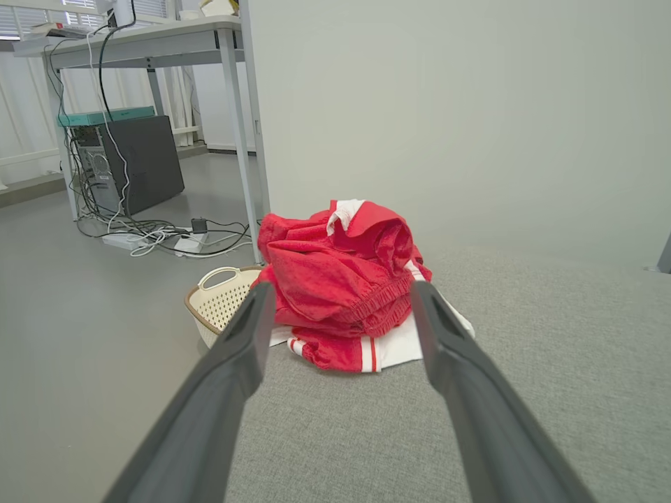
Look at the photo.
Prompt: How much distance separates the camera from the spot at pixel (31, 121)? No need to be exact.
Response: 2038 millimetres

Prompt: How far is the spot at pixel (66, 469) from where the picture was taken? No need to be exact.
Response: 628 millimetres

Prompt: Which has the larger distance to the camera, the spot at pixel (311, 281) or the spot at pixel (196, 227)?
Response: The spot at pixel (196, 227)

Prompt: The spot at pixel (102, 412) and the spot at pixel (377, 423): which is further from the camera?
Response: The spot at pixel (102, 412)

